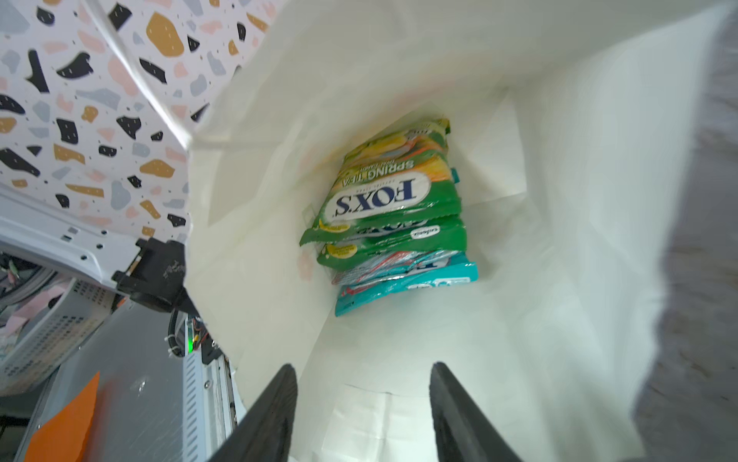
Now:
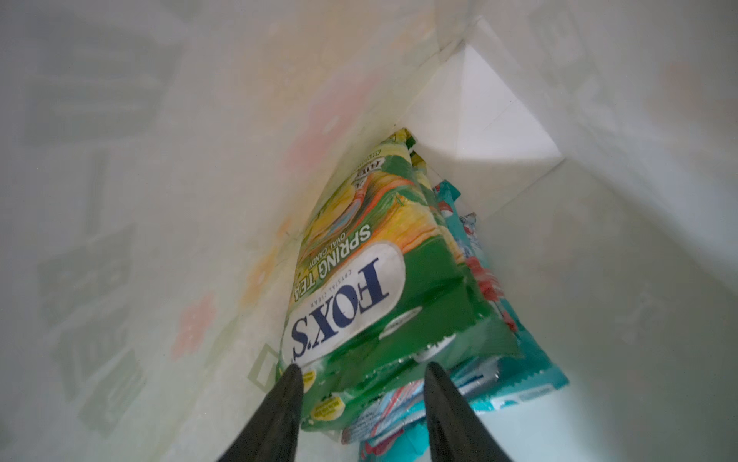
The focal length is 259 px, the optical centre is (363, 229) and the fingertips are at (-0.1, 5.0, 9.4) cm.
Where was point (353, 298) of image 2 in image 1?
[391, 194]
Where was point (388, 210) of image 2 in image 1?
[428, 158]
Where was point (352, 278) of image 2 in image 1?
[393, 184]
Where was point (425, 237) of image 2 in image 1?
[446, 178]
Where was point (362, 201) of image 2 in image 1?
[411, 148]
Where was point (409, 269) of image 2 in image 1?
[432, 189]
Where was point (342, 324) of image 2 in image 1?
[378, 205]
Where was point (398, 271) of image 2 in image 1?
[425, 188]
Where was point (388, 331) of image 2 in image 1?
[408, 214]
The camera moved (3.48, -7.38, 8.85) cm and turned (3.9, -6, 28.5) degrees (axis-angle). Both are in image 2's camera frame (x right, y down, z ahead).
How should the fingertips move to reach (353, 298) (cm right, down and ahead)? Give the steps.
Same point in image 1: (391, 194)
Lens distortion: small
Corrected for the turn = (391, 194) rotated by (-3.9, 6, -28.5) degrees = (401, 195)
Parallax in y = 195 - 298 = -103 px
Pixels from centre = 195 - 229 = -34 px
Depth = (focal length × move down - pixels from centre × move ahead) / parallax = (259 × (-7.38) - (-34) × 8.85) / (-103) = (-1911.42 - (-300.9)) / (-103) = -1610.52 / (-103) = 15.6 cm
Right of the camera ≈ -0.6 cm
Down from the camera ≈ 3.9 cm
From the fingertips = (right, down, depth) - fingertips = (-0.6, 3.9, 15.6) - (-0.1, 5.0, 9.4) = (-0.5, -1.1, 6.2) cm
Is that point where the fingertips would close? no
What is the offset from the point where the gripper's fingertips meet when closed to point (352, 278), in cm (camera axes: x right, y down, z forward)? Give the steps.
Same point in image 1: (393, 184)
Lens distortion: small
Corrected for the turn = (393, 184) rotated by (-3.9, 6, -28.5) degrees = (398, 185)
Parallax in y = 185 - 278 = -93 px
Pixels from centre = 185 - 229 = -44 px
Depth = (focal length × move down - pixels from centre × move ahead) / parallax = (259 × (-7.38) - (-44) × 8.85) / (-93) = (-1911.42 - (-389.4)) / (-93) = -1522.02 / (-93) = 16.4 cm
Right of the camera ≈ -0.7 cm
Down from the camera ≈ 2.9 cm
From the fingertips = (right, down, depth) - fingertips = (-0.7, 2.9, 16.4) - (-0.1, 5.0, 9.4) = (-0.6, -2.1, 7.0) cm
Is that point where the fingertips would close? no
